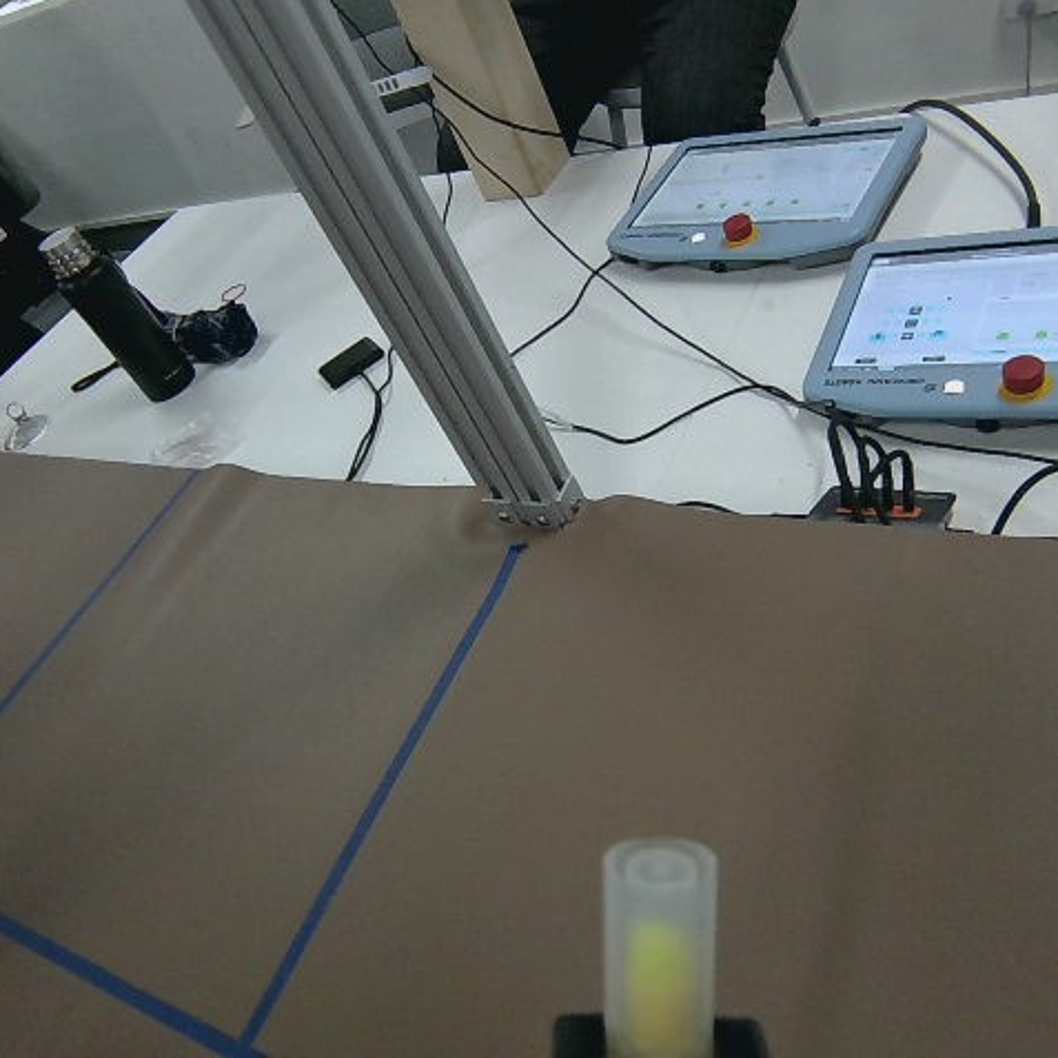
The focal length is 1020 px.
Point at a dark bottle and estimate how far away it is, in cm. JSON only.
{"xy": [94, 282], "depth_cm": 120.7}
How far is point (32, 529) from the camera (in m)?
1.00
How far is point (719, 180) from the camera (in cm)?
113.2
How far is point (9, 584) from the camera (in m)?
0.95
